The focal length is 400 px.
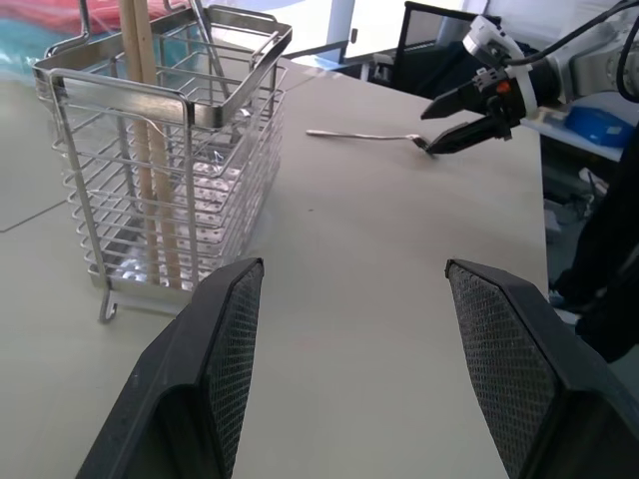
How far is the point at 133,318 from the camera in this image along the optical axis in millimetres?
247

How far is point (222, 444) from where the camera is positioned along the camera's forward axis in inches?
2.64

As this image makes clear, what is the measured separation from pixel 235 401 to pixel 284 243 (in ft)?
0.823

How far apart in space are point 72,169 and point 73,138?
16 mm

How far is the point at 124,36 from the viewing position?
0.208 meters

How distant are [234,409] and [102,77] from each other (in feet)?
0.488

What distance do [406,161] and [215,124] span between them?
350 mm

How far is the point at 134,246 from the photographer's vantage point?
8.86 inches

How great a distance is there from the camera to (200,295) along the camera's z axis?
0.077 m

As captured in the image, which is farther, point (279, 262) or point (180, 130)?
point (279, 262)

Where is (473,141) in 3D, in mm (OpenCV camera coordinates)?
(170, -109, 432)

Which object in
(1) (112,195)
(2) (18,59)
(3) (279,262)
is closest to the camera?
(1) (112,195)

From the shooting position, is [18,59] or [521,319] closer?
[521,319]

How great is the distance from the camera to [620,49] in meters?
0.366

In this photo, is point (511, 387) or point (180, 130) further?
point (180, 130)

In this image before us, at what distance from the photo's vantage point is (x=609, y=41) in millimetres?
376

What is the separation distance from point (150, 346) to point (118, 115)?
136mm

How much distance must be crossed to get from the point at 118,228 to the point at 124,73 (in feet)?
0.278

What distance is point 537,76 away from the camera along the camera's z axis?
394 millimetres

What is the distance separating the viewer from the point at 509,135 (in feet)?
1.377

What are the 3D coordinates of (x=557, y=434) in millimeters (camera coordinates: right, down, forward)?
(37, 30, 61)

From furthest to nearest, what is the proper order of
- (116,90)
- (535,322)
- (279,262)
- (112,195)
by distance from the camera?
(279,262)
(112,195)
(116,90)
(535,322)

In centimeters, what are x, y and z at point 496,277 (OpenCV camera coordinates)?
(3.7, 0.8, 8.2)
